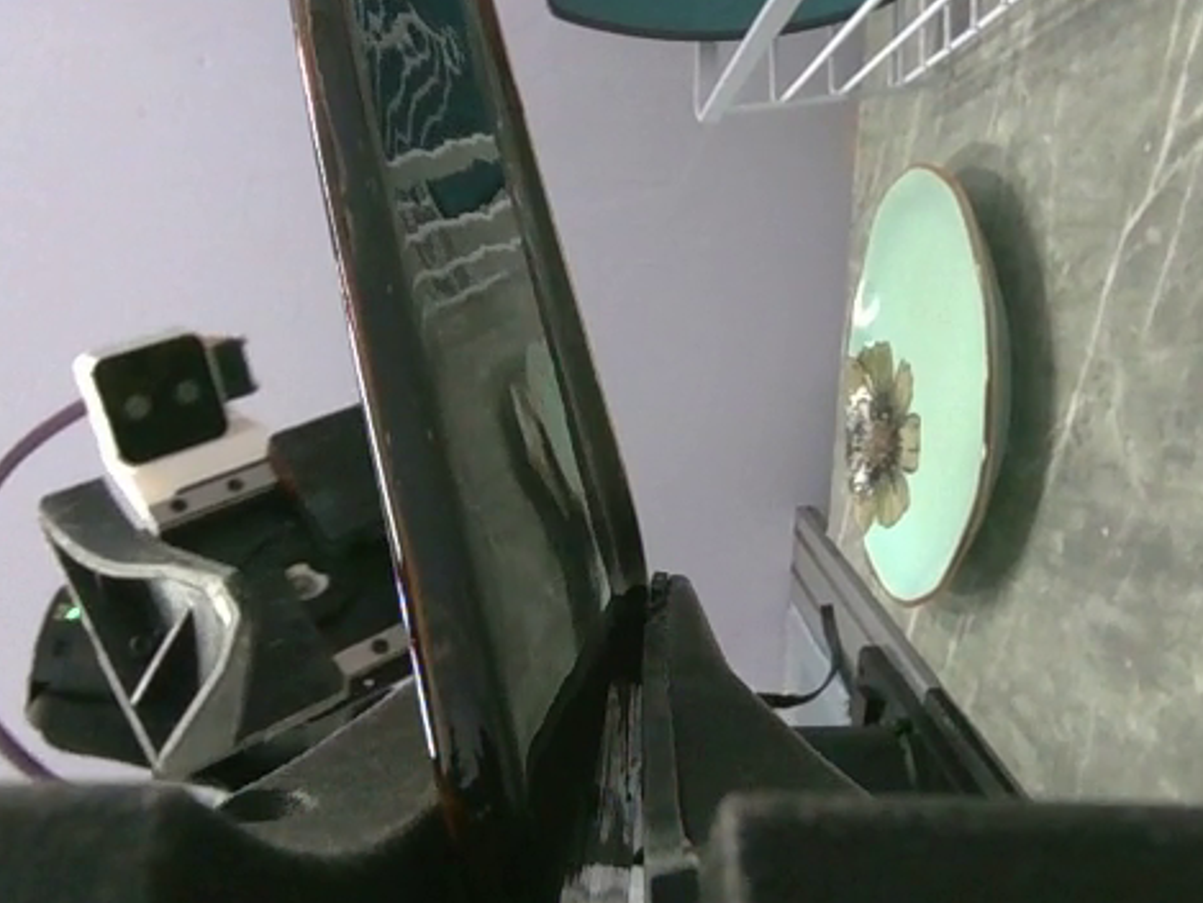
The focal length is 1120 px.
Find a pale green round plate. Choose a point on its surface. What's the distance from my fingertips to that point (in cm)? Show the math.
Where the fingertips would meet: pixel (600, 589), depth ≈ 14.9 cm
Pale green round plate: pixel (929, 298), depth ≈ 52.3 cm
Ahead = object depth - fingertip depth = 52.3 - 14.9 = 37.4 cm
Right of the fingertips ≈ 14.0 cm
Down from the fingertips ≈ -8.9 cm
Total distance = sqrt(ahead^2 + right^2 + down^2) = sqrt(37.4^2 + 14.0^2 + (-8.9)^2) = 40.9 cm
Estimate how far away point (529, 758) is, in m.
0.085
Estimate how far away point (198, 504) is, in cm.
37.9
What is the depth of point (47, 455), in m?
0.754
